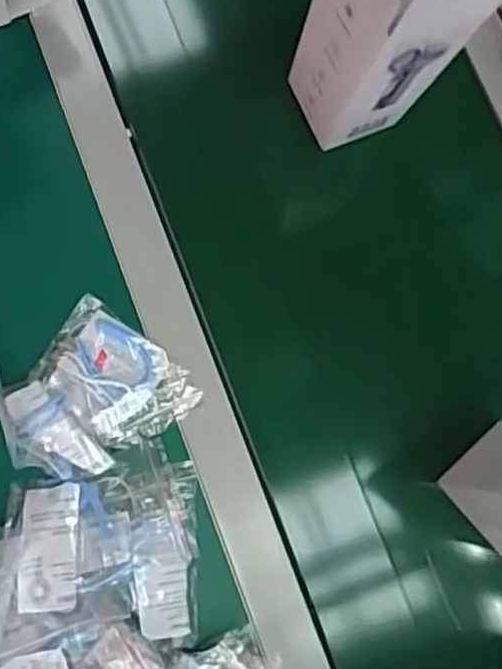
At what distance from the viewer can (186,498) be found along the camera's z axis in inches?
19.83

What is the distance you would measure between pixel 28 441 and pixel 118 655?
151 millimetres

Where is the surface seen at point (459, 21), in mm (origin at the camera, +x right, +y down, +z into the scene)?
(127, -192, 411)

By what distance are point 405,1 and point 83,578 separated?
0.409 metres

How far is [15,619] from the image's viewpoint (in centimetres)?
45.9

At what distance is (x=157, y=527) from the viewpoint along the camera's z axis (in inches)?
19.33

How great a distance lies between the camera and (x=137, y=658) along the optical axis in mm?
456

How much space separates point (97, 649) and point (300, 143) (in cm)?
52.1

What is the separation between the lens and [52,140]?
53.8 cm

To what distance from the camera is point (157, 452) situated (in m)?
0.508

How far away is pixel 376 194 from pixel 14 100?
1.269 ft

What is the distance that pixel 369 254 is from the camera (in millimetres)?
775

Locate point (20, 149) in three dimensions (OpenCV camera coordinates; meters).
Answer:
(-0.185, -0.150, 0.534)

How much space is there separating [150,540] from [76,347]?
147mm

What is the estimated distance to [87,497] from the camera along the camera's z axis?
1.603 ft

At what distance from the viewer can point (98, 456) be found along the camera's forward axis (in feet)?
1.580

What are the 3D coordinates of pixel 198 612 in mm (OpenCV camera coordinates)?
(-38, 191, 492)
